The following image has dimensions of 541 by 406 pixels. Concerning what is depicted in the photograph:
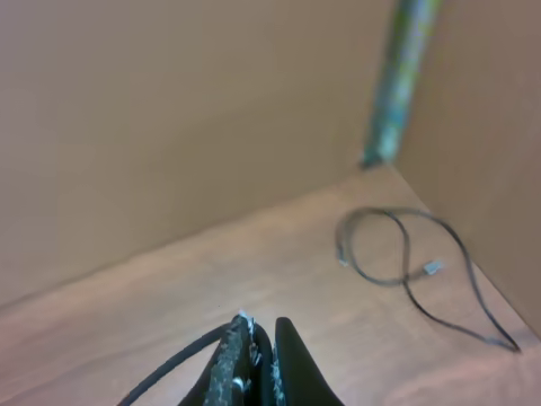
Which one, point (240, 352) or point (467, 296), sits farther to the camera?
point (467, 296)

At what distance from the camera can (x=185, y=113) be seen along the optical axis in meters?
0.490

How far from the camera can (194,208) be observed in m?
0.640

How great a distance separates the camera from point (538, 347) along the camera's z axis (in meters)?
0.537

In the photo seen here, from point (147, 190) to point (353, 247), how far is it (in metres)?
0.368

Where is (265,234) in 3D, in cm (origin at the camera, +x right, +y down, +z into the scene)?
(-1.0, 5.9, 69.4)

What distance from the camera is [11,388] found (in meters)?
0.561

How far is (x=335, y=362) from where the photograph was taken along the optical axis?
0.548 meters

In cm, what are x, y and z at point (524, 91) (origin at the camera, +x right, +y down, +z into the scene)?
(29.8, -13.0, 42.4)

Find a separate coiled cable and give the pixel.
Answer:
[400, 254]

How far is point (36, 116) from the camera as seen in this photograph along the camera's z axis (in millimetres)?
418

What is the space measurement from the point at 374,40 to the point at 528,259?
1.245 ft

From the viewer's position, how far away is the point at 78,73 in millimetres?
400

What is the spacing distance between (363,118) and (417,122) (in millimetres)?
95

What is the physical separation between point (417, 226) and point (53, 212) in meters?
0.607

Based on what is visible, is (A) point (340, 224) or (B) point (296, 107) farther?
(A) point (340, 224)

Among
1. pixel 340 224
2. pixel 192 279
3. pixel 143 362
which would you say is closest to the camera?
pixel 143 362

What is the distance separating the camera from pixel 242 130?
55.0cm
